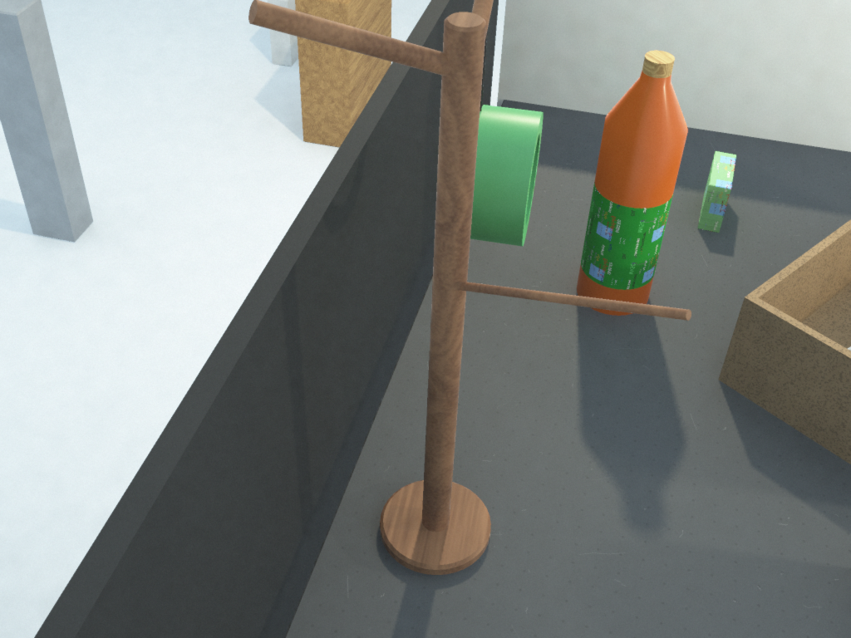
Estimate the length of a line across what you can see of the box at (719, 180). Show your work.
Real size: about 10.8 cm
Edge pixels: (707, 230), (727, 153)
Size in pixels = sqrt((727 - 707)^2 + (230 - 153)^2) = 80 px
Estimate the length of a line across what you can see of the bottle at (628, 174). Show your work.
Real size: about 8.5 cm
Edge pixels: (597, 169), (675, 182)
Size in pixels = sqrt((675 - 597)^2 + (182 - 169)^2) = 79 px
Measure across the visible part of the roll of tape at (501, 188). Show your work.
Real size: about 10.7 cm
Edge pixels: (495, 242), (512, 108)
Size in pixels = sqrt((512 - 495)^2 + (242 - 108)^2) = 135 px
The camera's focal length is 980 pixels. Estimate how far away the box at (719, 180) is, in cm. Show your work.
Distance = focal length * real size / size in pixels = 980 * 10.8 / 80 = 132.3 cm
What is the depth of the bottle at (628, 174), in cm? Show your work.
Distance = focal length * real size / size in pixels = 980 * 8.5 / 79 = 105.4 cm
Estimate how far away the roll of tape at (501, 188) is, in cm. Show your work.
Distance = focal length * real size / size in pixels = 980 * 10.7 / 135 = 77.7 cm
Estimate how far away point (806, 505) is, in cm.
96.3
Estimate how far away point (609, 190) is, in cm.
107.2
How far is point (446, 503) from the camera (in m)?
0.89
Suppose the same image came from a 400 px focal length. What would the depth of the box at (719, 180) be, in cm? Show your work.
Distance = focal length * real size / size in pixels = 400 * 10.8 / 80 = 54.0 cm
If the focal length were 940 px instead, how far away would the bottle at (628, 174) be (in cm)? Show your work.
Distance = focal length * real size / size in pixels = 940 * 8.5 / 79 = 101.1 cm
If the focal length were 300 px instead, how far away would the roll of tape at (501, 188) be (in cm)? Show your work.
Distance = focal length * real size / size in pixels = 300 * 10.7 / 135 = 23.8 cm
